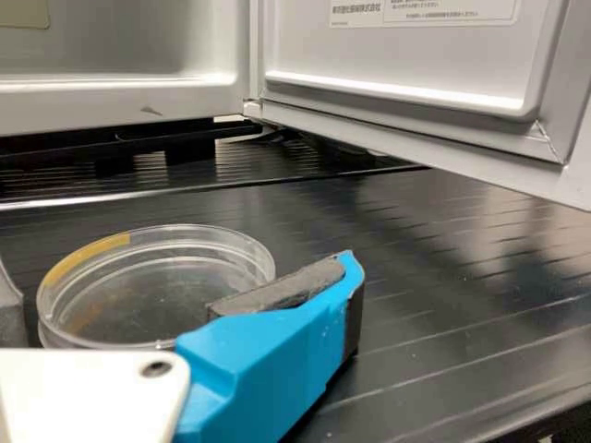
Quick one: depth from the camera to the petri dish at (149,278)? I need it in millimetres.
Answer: Roughly 209 mm.
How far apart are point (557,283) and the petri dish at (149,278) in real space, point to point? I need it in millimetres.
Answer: Roughly 215 mm.
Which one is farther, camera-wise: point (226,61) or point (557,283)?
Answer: Point (226,61).
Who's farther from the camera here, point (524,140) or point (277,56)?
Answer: Point (277,56).
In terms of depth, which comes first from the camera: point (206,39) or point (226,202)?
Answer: Point (226,202).
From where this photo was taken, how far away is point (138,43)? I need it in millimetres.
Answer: Roughly 604 mm.
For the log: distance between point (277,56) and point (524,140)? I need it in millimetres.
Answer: Roughly 267 mm.
